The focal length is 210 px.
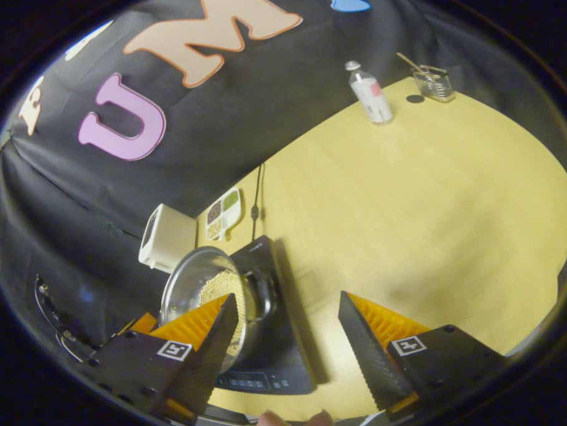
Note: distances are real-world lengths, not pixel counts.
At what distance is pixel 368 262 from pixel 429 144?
0.301 m

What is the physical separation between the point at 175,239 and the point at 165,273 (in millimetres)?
357

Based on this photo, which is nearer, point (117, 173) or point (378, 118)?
point (378, 118)

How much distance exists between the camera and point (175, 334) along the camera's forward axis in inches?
3.17

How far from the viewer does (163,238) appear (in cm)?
49.8

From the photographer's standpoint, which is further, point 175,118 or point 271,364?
point 175,118

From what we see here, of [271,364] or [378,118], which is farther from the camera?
[378,118]

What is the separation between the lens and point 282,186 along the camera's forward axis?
515 mm

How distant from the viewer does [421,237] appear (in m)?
0.251

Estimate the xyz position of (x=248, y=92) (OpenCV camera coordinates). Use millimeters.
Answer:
(-93, -362, 434)

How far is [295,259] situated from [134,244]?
0.633 metres

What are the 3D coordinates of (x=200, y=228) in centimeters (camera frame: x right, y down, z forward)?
(-28.6, 5.7, 64.2)

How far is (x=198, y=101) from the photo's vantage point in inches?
16.37

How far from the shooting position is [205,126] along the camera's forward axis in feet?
1.581

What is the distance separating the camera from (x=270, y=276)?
300 mm

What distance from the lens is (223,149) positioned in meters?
0.559

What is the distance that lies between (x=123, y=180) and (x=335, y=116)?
0.718 metres
